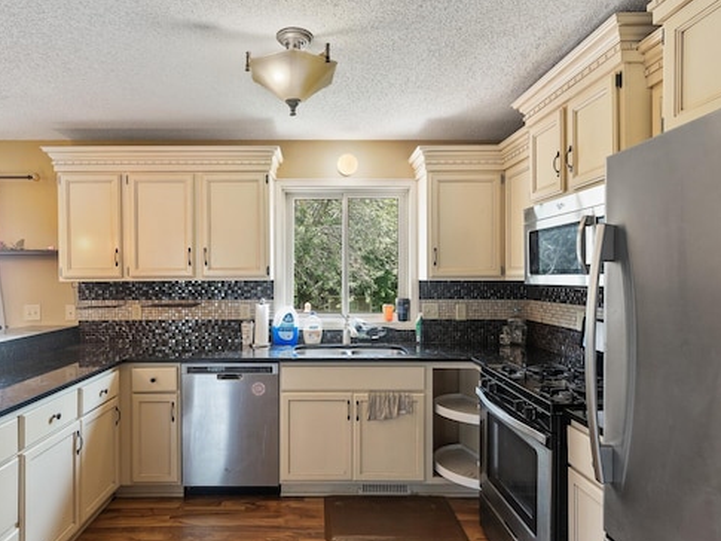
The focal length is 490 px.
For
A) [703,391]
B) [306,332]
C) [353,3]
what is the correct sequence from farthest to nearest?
1. [306,332]
2. [353,3]
3. [703,391]

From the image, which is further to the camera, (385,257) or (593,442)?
(385,257)

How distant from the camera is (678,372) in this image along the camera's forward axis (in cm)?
100

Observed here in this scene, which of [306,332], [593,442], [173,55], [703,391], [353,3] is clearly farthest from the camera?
[306,332]

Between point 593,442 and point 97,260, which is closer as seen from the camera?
point 593,442

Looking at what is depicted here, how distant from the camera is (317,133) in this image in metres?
3.50

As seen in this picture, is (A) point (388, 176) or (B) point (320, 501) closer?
(B) point (320, 501)

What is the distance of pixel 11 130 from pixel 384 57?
2.75 metres

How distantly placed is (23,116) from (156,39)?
1596mm

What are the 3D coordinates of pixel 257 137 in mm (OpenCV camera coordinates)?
(-747, -970, 3623)

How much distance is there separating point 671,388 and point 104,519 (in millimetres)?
2963

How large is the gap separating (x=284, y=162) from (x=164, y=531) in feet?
8.23

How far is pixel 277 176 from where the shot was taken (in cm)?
370

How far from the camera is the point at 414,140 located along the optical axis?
3666 mm

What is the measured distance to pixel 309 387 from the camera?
2990 millimetres

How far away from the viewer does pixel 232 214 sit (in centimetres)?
334

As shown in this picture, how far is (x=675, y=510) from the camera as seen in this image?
1.01m

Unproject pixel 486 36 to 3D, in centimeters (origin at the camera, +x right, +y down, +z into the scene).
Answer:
(55, -102, 214)

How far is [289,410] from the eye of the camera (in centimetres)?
298

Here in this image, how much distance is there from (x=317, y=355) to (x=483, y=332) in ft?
4.18

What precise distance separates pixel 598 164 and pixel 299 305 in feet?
7.93

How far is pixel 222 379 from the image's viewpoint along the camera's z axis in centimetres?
298

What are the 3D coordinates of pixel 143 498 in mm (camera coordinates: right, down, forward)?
(-1336, 1408, 3003)
